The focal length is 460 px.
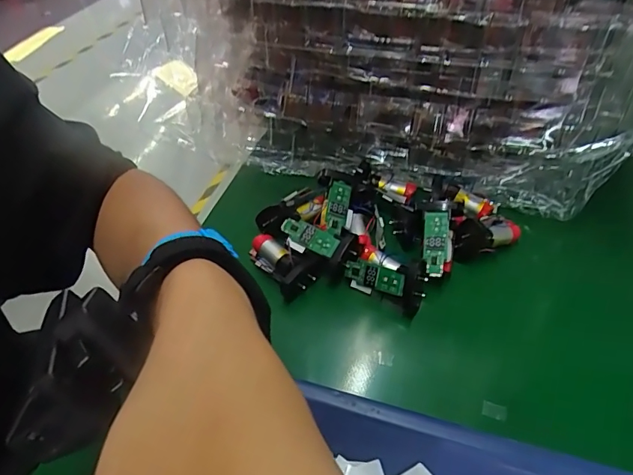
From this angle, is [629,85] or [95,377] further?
[629,85]

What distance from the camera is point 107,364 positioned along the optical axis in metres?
0.17

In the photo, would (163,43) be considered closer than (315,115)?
No

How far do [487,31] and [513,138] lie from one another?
0.10m

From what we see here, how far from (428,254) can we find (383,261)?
29 millimetres

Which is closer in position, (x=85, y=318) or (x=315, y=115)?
(x=85, y=318)

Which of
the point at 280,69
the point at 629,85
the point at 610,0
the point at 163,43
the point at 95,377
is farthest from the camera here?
the point at 163,43

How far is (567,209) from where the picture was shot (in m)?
0.34

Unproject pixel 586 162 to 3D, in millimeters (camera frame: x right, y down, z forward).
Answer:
(184, -51, 317)

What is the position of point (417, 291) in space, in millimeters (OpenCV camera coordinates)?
(63, 34, 288)

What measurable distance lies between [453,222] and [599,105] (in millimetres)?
113

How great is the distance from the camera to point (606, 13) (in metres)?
0.23

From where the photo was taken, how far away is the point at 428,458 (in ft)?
0.68

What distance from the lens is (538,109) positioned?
300 mm

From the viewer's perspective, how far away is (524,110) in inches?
12.10

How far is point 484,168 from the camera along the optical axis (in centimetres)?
34.8

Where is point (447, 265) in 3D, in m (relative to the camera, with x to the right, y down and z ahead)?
(0.085, 0.018, 0.300)

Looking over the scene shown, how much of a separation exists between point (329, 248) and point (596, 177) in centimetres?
19.2

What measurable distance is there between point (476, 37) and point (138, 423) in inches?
9.92

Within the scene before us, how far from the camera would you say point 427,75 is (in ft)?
1.02

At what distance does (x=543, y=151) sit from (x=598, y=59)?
8.1cm

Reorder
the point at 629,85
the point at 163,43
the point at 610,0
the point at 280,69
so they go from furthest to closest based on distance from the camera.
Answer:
the point at 163,43
the point at 280,69
the point at 629,85
the point at 610,0

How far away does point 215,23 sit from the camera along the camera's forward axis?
1.109ft
